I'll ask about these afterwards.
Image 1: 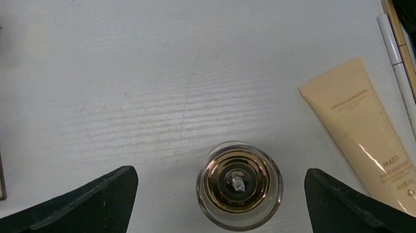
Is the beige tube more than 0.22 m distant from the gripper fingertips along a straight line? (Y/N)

N

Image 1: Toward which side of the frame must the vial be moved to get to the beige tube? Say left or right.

Right

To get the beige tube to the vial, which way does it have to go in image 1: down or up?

Down

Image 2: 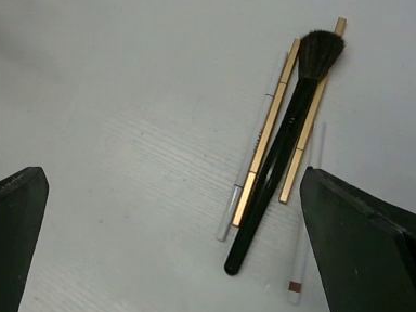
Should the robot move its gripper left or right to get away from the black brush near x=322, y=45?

Left

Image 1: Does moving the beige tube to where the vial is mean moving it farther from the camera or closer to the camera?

Closer

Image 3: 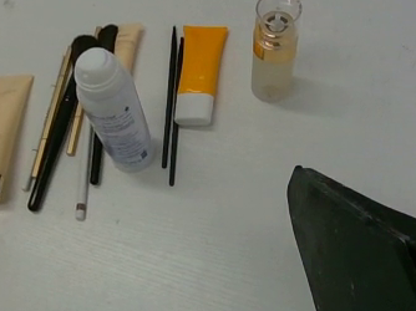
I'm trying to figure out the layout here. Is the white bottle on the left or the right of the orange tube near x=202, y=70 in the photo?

Left

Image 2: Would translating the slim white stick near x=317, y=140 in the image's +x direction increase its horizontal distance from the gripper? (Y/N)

Y

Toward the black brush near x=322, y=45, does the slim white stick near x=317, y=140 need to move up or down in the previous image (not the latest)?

Up

